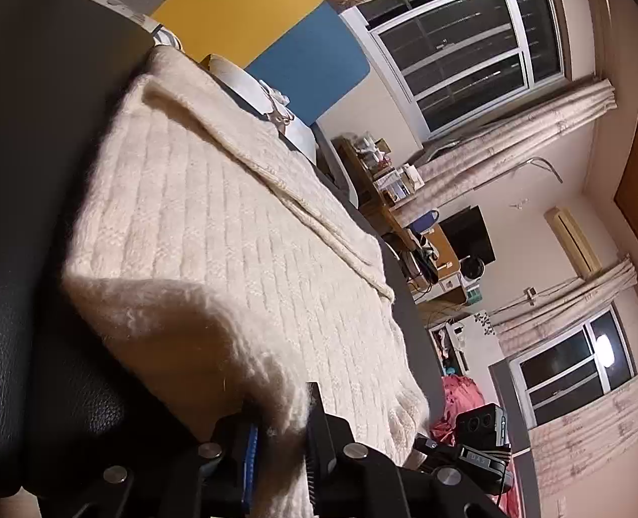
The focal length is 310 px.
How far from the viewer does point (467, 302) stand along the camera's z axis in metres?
2.925

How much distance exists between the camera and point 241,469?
6.2 centimetres

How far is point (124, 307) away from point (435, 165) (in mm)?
1984

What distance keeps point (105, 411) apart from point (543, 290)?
3.478 m

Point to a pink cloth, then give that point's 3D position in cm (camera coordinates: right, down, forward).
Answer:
[461, 399], at (57.0, 51.8, 102.5)

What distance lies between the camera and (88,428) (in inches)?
3.40

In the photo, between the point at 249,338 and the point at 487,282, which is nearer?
the point at 249,338

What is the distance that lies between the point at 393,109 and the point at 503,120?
0.813 m

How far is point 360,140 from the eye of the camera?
1.583 meters

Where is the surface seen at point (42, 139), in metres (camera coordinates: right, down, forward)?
(-0.173, -0.090, 0.130)

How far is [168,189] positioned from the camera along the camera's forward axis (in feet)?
0.580

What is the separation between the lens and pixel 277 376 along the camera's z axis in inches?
3.72

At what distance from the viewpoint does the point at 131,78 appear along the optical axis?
250mm

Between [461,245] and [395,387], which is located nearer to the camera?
[395,387]

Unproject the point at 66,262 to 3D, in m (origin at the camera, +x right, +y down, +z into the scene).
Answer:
(-0.108, -0.003, 0.102)

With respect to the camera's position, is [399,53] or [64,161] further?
[399,53]

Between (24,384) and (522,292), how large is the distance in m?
3.453

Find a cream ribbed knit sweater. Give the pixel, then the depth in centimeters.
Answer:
[215, 239], 19.2 centimeters

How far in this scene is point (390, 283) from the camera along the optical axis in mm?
714
